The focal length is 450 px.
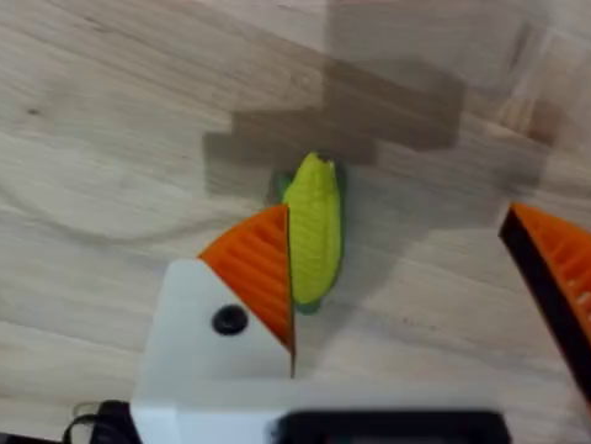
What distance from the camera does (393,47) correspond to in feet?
0.547

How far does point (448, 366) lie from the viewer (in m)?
0.264

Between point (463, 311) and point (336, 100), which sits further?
point (463, 311)

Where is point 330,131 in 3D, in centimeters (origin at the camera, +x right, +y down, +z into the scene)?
(1.4, -3.7, 18.4)

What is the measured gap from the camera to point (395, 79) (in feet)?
0.568

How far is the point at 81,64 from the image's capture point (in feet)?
0.540

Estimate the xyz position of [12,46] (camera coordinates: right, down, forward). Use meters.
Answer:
(-0.102, -0.063, 0.161)

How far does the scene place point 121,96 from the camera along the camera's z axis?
6.76 inches

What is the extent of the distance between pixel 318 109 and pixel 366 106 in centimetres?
1.9

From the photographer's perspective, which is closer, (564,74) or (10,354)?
(564,74)

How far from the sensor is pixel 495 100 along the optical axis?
0.592ft

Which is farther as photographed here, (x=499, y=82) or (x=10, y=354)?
(x=10, y=354)

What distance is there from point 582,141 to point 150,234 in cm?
19.2

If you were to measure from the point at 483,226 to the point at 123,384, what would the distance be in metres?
0.216

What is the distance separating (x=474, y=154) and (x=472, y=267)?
0.061m

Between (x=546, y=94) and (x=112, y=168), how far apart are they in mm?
178

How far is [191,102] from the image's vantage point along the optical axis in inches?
6.87

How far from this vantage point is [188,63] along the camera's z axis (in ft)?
0.545

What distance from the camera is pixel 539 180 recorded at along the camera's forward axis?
0.200 metres

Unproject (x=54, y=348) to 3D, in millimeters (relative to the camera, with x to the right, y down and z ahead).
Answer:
(-131, 69, 241)
